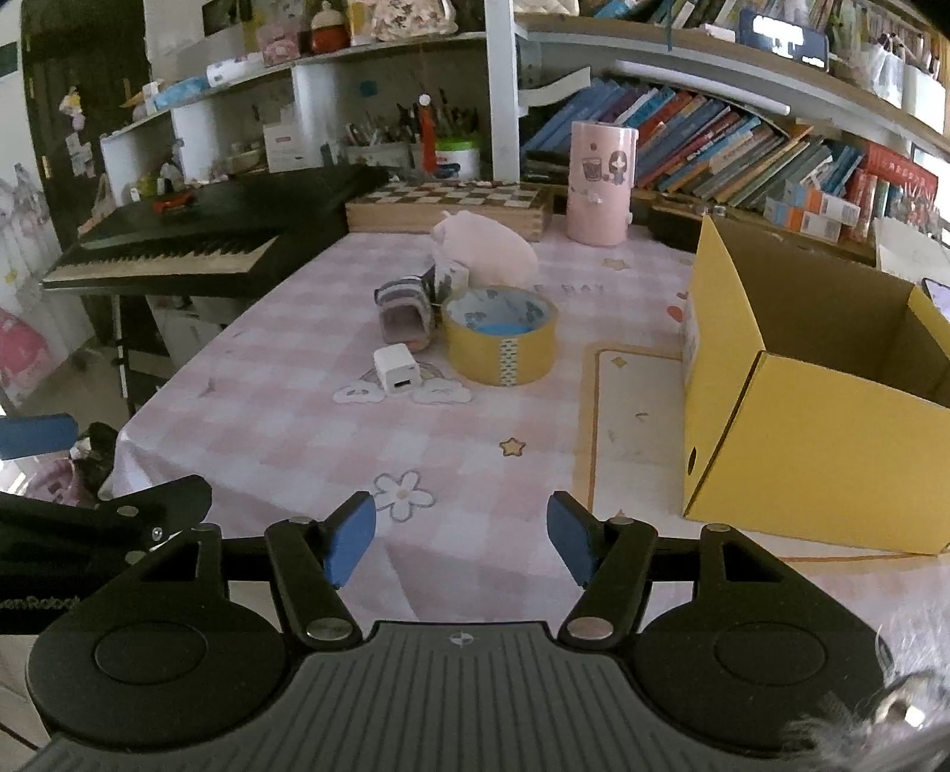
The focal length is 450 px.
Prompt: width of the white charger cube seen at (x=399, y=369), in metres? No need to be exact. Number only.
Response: 0.03

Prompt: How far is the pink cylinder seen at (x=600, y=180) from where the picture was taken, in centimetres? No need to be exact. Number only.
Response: 49

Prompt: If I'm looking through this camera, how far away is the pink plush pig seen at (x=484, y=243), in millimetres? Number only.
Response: 380

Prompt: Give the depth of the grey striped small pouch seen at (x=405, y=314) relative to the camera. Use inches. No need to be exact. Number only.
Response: 13

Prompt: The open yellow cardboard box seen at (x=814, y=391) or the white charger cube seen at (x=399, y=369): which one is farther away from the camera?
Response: white charger cube

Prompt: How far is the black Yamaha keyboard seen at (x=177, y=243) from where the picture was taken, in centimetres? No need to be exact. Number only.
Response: 67

